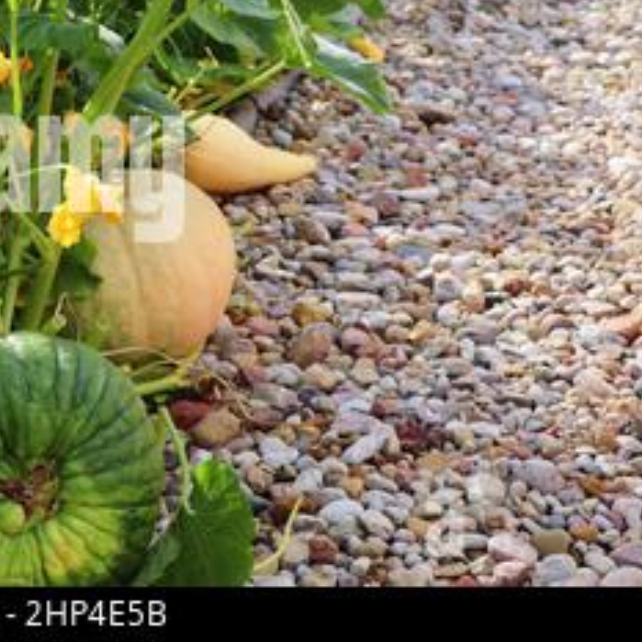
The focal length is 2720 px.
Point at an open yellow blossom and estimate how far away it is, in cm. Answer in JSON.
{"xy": [84, 205], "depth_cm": 267.0}
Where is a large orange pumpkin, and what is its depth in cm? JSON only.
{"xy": [161, 268], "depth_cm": 307.7}
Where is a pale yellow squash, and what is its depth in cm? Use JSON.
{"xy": [238, 161], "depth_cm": 362.0}
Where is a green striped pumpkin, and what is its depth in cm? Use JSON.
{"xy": [15, 469], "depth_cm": 259.7}
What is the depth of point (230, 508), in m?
2.59
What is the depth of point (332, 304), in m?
3.41
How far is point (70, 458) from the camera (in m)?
2.60
